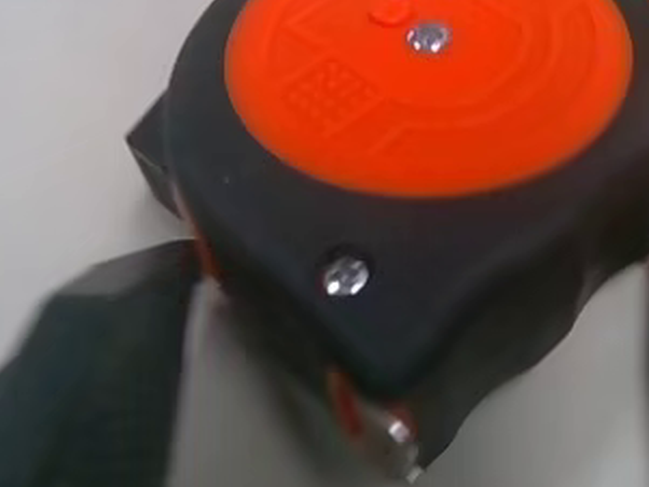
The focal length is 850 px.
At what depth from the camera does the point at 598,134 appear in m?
0.083

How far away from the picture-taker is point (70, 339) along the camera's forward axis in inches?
2.97

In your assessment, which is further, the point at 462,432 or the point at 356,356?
the point at 462,432

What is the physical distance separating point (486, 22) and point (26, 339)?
5.7cm

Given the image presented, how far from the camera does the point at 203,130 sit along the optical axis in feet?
0.297

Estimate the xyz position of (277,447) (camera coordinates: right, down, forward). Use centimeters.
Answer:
(-0.5, 2.4, 10.2)

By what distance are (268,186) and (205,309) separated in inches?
1.34

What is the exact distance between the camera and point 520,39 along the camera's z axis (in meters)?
0.091

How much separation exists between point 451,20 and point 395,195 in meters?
0.025

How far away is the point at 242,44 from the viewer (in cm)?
9.7

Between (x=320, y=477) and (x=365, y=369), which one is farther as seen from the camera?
(x=320, y=477)

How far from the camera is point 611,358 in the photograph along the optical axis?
0.104 metres

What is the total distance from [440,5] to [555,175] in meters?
0.026

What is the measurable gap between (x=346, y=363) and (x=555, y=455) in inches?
1.50

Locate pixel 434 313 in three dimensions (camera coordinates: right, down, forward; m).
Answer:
(0.010, 0.006, 0.074)

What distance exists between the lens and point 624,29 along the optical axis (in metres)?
0.090

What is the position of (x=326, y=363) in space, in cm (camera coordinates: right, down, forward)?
(0.0, 1.1, 7.8)

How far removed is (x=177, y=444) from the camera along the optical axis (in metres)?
0.104

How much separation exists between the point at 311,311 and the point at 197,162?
0.022 m

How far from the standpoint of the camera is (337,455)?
3.97 inches
